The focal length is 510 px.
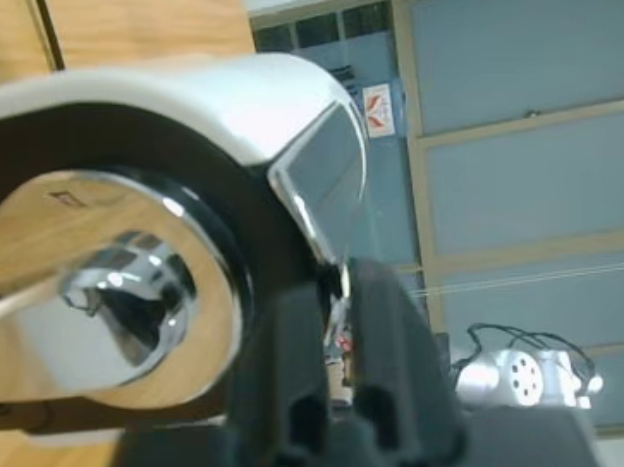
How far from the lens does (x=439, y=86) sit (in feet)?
8.131

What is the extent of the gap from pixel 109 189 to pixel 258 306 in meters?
0.042

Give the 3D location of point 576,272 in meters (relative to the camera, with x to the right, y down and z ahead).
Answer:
(1.386, 0.200, 2.628)

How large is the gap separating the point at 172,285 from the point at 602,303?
3.014 m

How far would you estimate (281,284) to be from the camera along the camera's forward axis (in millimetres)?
125

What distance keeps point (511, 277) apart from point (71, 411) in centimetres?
279.9

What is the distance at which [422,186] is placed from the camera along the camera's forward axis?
103.81 inches

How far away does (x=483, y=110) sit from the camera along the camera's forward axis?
8.107 ft

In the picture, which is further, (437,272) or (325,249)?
(437,272)

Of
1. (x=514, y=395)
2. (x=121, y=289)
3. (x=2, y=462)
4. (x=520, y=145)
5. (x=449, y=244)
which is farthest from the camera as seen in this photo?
(x=449, y=244)

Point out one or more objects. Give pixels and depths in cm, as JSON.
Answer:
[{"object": "shiny chrome spout disc", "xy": [104, 299], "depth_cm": 10.6}]

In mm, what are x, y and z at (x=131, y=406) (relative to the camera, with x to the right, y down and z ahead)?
(-49, 47, 135)

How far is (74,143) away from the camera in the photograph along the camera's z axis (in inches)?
4.73

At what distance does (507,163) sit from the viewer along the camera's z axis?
8.285ft

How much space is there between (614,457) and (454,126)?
2.119 m

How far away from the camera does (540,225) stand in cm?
258.8

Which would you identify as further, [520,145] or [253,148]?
[520,145]

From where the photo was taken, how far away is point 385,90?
2.500 metres
